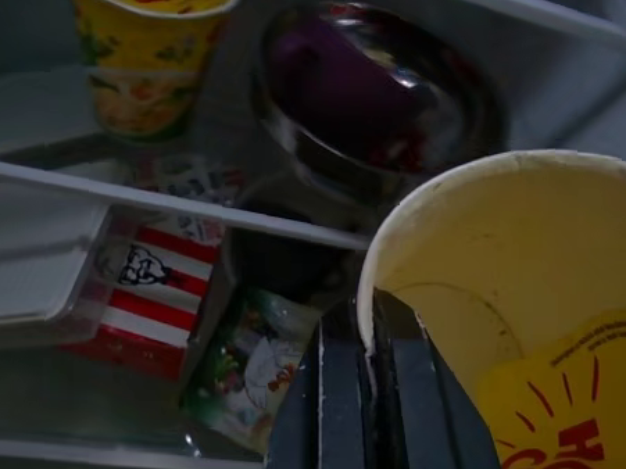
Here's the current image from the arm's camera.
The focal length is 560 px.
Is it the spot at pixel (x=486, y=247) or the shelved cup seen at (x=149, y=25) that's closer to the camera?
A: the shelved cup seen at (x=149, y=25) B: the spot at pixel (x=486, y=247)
B
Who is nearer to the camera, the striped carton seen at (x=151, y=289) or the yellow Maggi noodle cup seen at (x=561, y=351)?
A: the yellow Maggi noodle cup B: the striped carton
A
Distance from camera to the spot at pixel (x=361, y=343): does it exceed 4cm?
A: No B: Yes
B
